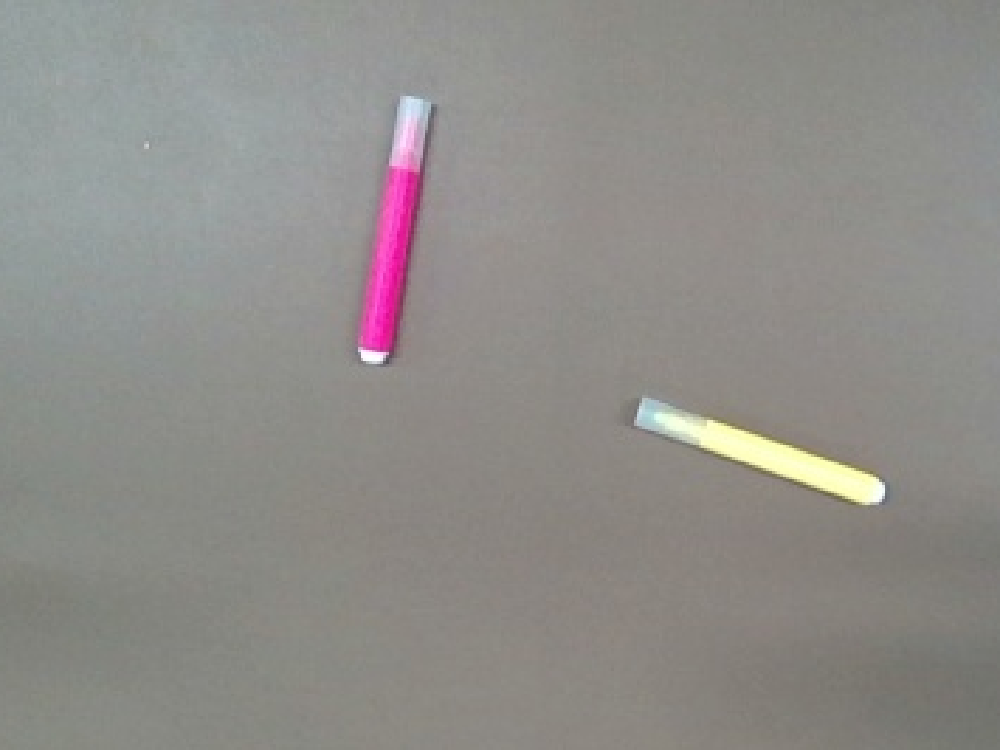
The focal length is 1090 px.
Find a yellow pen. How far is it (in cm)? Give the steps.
Pixel: (761, 455)
Endpoints: (635, 410), (885, 496)
Apparent size = √((885 - 635)² + (496 - 410)²) = 264 px
Real size ≈ 13.6 cm
Distance = focal length × real size / apparent size = 1090 × 13.6 / 264 = 56.2 cm
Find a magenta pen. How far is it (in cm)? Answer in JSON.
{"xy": [390, 232], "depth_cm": 54.7}
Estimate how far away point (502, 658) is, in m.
0.580
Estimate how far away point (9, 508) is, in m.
0.574
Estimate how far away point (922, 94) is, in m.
0.545
